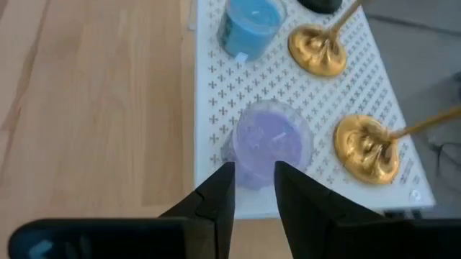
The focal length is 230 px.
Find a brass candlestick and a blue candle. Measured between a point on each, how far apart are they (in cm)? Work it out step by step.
Brass candlestick: pixel (365, 141), depth ≈ 19.9 cm
Blue candle: pixel (253, 17), depth ≈ 18.7 cm
Offset in the image plane ≈ 14.0 cm
Depth offset = 19.9 - 18.7 = 1.2 cm
Distance = sqrt(offset in the image plane^2 + depth offset^2) = sqrt(14.0^2 + 1.2^2) = 14.1 cm
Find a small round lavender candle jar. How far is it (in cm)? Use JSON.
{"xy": [271, 136], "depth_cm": 14.5}
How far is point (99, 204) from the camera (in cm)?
25.9
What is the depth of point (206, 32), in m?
0.217
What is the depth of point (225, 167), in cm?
9.8
